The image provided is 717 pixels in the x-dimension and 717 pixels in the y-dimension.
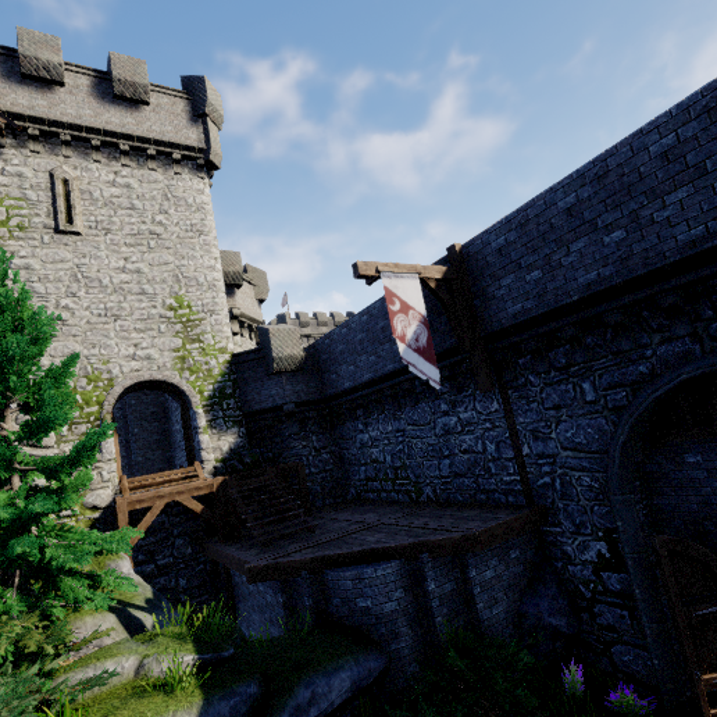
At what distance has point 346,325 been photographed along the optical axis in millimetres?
17169

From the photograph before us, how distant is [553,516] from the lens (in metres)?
10.6

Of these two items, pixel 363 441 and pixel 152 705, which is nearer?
pixel 152 705

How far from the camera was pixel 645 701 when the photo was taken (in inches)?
332

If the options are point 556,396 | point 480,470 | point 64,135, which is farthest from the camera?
point 64,135

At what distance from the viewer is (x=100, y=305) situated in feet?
55.4

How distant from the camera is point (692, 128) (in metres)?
7.46

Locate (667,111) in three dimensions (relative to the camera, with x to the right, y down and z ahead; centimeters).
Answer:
(536, -425, 776)

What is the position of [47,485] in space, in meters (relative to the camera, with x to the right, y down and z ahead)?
(-6.61, 2.73, 9.50)

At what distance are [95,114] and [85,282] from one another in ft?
23.1

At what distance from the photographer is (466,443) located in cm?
1287

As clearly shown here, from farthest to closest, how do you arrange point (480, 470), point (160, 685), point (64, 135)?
point (64, 135) → point (480, 470) → point (160, 685)

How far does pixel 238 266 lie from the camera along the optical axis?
24.1 metres

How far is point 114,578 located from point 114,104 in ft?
61.2

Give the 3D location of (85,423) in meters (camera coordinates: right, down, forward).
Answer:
(-9.56, 2.30, 15.68)

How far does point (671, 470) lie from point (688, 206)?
5.33 m

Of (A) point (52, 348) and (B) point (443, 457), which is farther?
(A) point (52, 348)

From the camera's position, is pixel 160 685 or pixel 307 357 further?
pixel 307 357

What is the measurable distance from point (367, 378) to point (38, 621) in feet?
36.6

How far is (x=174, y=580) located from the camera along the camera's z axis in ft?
48.8

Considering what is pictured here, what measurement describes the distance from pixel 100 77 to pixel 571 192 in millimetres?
19311

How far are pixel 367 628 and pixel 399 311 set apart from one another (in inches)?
271

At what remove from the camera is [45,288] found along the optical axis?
16128 millimetres
